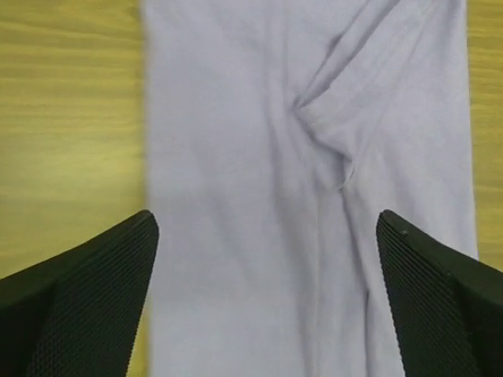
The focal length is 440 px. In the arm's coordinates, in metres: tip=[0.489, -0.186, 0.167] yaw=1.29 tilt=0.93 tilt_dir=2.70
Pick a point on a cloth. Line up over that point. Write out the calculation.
Cloth: at (304, 10)
Going straight down, the gripper lands at: (227, 197)
Offset right in the picture ≈ 0.053 m
Offset up in the picture ≈ 0.128 m
Picture right, in the arm's axes = (cos(yaw), sin(yaw)) = (cos(1.29), sin(1.29)) = (0.277, 0.961)
Picture up, in the arm's axes = (-sin(yaw), cos(yaw)) = (-0.961, 0.277)
Move = offset right · picture right + offset up · picture up = 0.053 · (0.277, 0.961) + 0.128 · (-0.961, 0.277) = (-0.108, 0.086) m
Goal = tip + move = (0.489, -0.186) + (-0.108, 0.086) = (0.381, -0.100) m
Length of the move = √((-0.108)² + 0.086²) = 0.138 m
Lined up before the move (within 0.02 m)? 0.138 ≥ 0.02, so no
